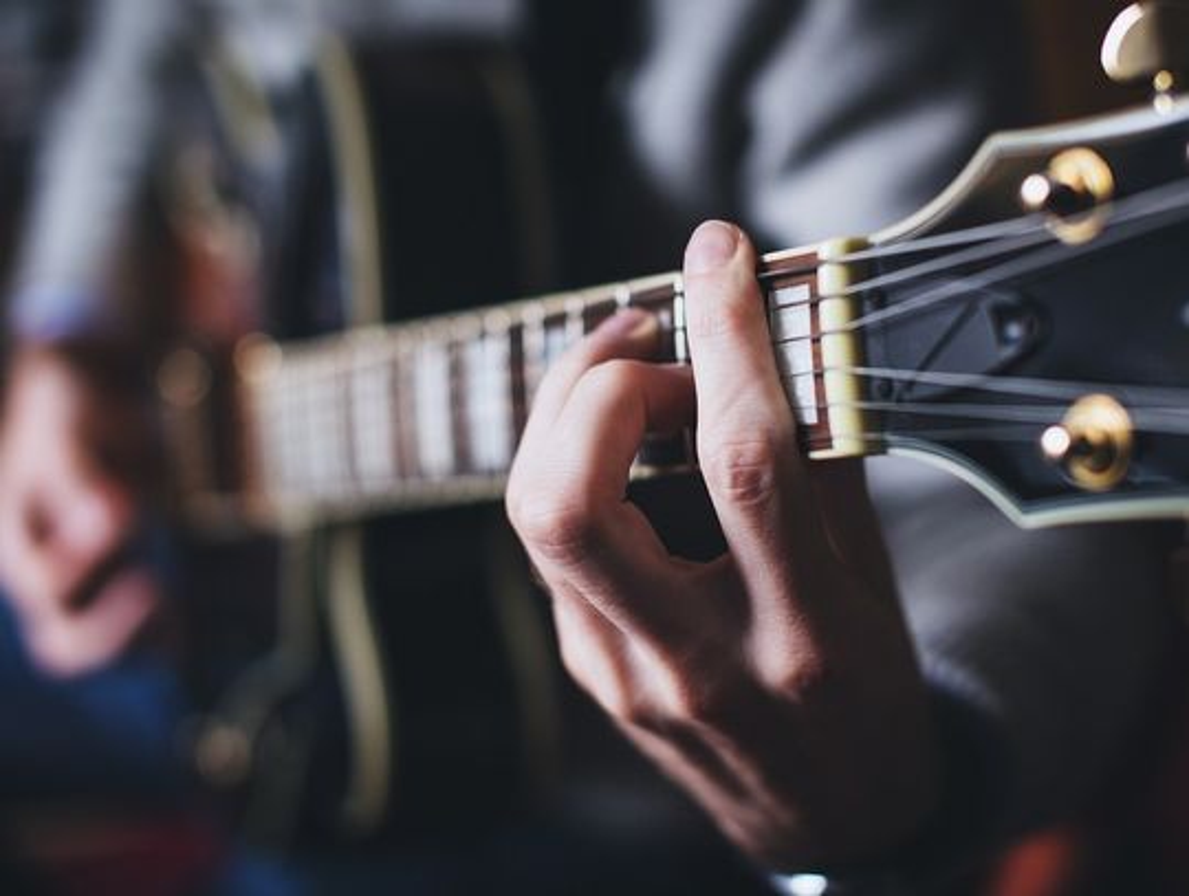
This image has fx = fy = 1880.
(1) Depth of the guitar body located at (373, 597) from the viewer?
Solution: 62.0 cm.
